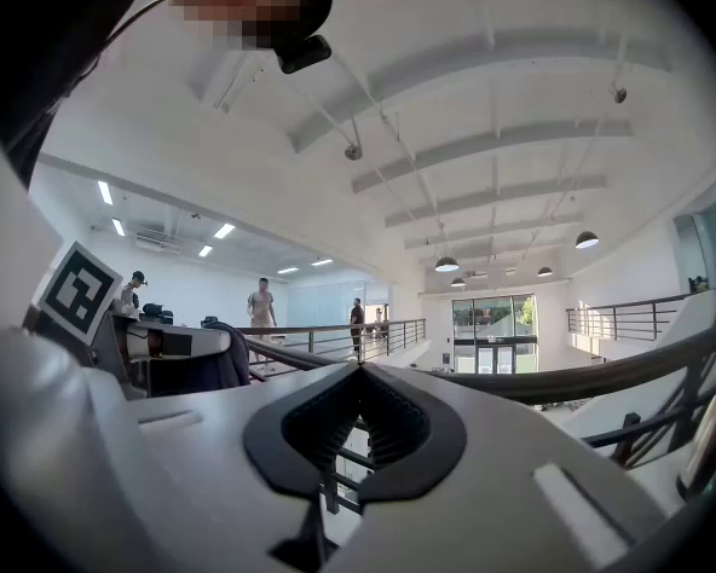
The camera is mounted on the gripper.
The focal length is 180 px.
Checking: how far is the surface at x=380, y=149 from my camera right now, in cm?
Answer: Around 237.6 cm
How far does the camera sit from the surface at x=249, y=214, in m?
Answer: Around 1.751 m
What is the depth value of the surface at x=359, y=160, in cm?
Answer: Around 262.5 cm
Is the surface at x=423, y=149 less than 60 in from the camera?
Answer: No
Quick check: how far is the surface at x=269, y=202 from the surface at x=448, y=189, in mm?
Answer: Around 3245 mm
